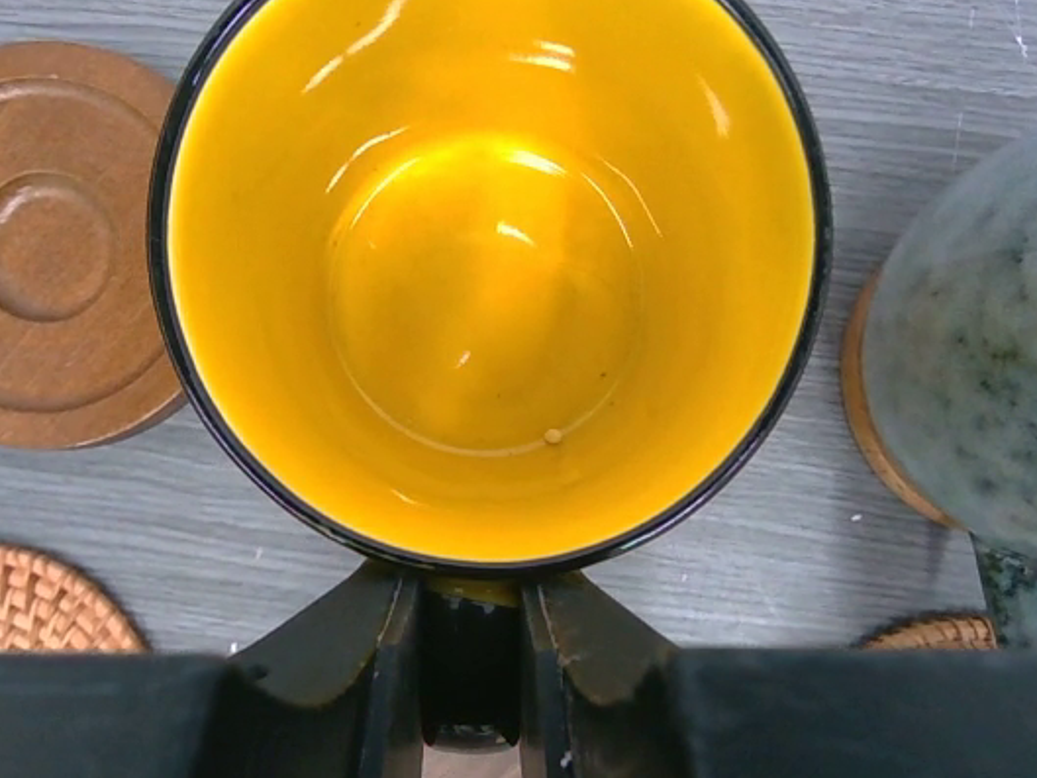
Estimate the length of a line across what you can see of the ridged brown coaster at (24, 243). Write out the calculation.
True size ≈ 10.8 cm
Edges: (14, 44), (26, 445)
Apparent size = √((26 − 14)² + (445 − 44)²) = 401 px
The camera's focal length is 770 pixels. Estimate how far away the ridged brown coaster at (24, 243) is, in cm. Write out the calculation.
Distance = focal length × true size / apparent size = 770 × 10.8 / 401 = 20.7 cm
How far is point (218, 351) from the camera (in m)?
0.104
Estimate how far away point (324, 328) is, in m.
0.128
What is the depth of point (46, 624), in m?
0.207
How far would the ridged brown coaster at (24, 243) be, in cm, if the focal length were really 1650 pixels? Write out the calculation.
Distance = focal length × true size / apparent size = 1650 × 10.8 / 401 = 44.4 cm
